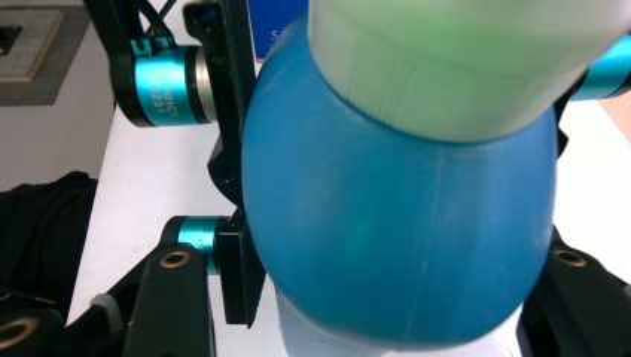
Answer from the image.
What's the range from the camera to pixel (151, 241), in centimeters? 25.3 centimeters
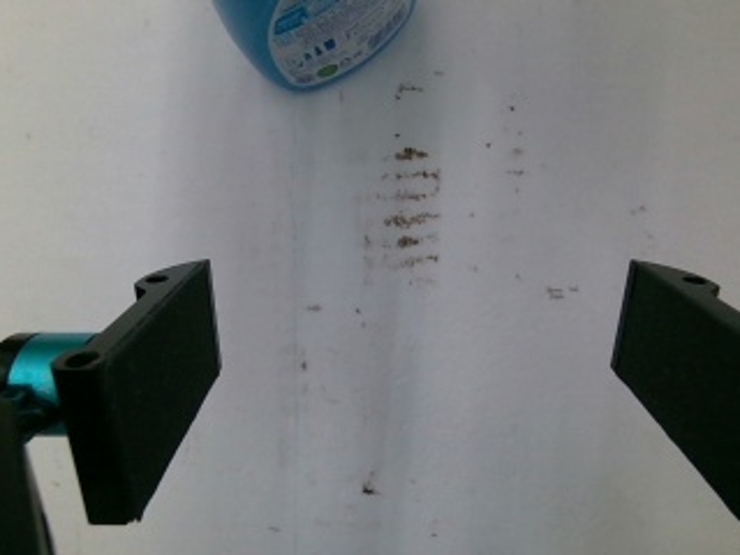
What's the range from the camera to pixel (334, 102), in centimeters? 26.3 centimeters
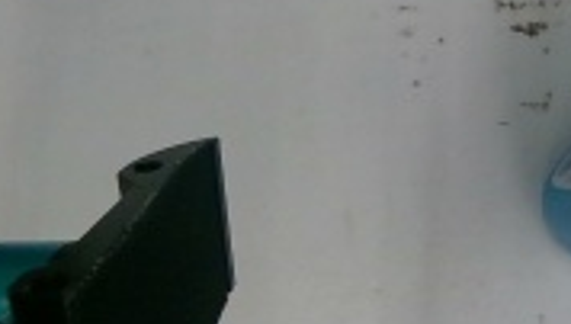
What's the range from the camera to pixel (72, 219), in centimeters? 29.7 centimeters
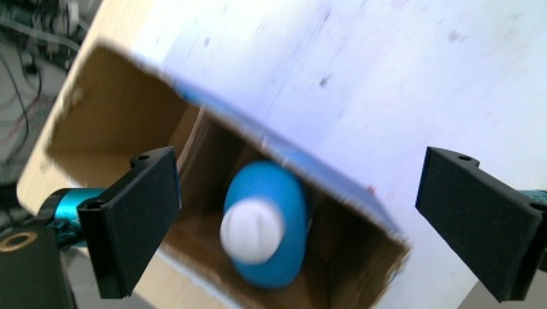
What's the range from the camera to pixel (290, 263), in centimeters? 17.2 centimeters
